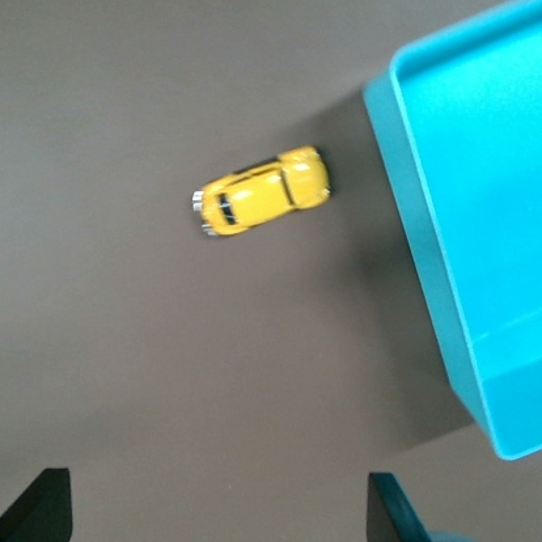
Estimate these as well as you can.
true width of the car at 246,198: 4.9 cm
